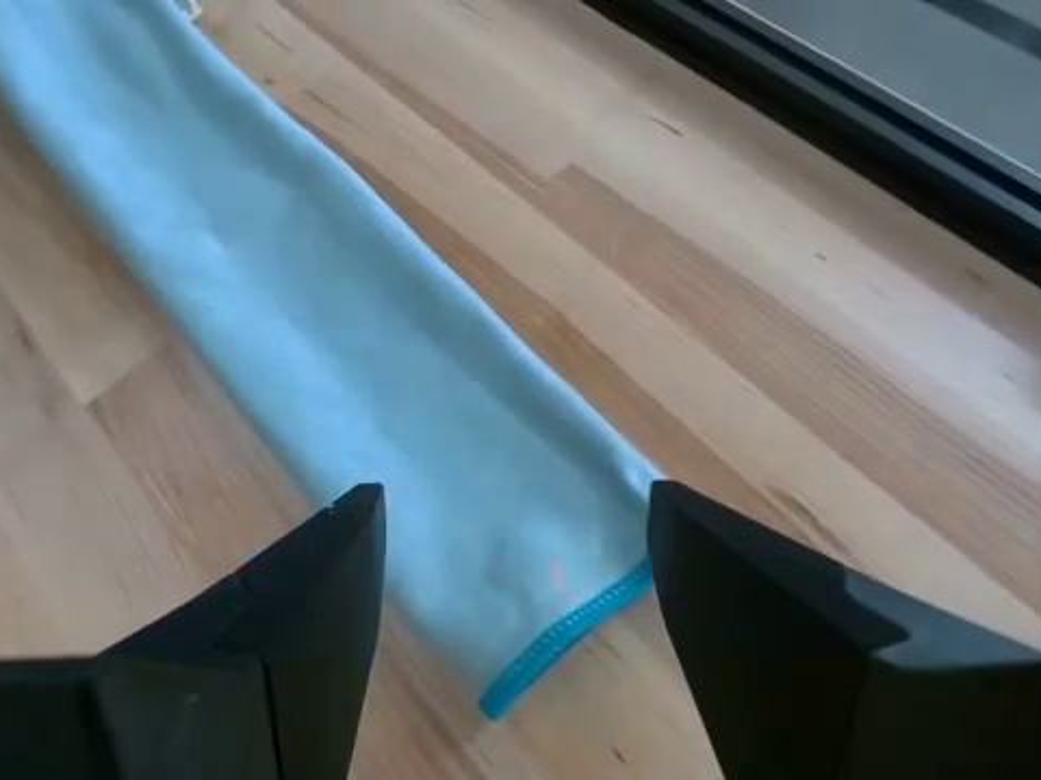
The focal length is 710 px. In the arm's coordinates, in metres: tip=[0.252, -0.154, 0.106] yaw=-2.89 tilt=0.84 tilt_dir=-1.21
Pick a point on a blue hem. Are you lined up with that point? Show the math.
Blue hem: pixel (625, 592)
Spot straight below the gripper: (538, 630)
Error right in the picture ≈ 0.027 m
Error up in the picture ≈ 0.011 m
Picture right, in the arm's axes = (cos(yaw), sin(yaw)) = (cos(-2.89), sin(-2.89)) = (-0.969, -0.249)
Picture up, in the arm's axes = (-sin(yaw), cos(yaw)) = (0.249, -0.969)
Move = error right × picture right + error up × picture up = 0.027 × (-0.969, -0.249) + 0.011 × (0.249, -0.969) = (-0.023, -0.017) m
Goal = tip + move = (0.252, -0.154) + (-0.023, -0.017) = (0.229, -0.171) m
Length of the move = √((-0.023)² + (-0.017)²) = 0.029 m
Lined up (within 0.02 m)? 0.029 ≥ 0.02, so no
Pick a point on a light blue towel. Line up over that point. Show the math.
Light blue towel: pixel (384, 380)
Spot straight below the gripper: (538, 630)
Error right in the picture ≈ -0.052 m
Error up in the picture ≈ 0.088 m
Picture right, in the arm's axes = (cos(yaw), sin(yaw)) = (cos(-2.89), sin(-2.89)) = (-0.969, -0.249)
Picture up, in the arm's axes = (-sin(yaw), cos(yaw)) = (0.249, -0.969)
Move = error right × picture right + error up × picture up = -0.052 × (-0.969, -0.249) + 0.088 × (0.249, -0.969) = (0.072, -0.072) m
Goal = tip + move = (0.252, -0.154) + (0.072, -0.072) = (0.324, -0.226) m
Length of the move = √(0.072² + (-0.072)²) = 0.102 m
Lined up before the move (within 0.02 m)? 0.102 ≥ 0.02, so no
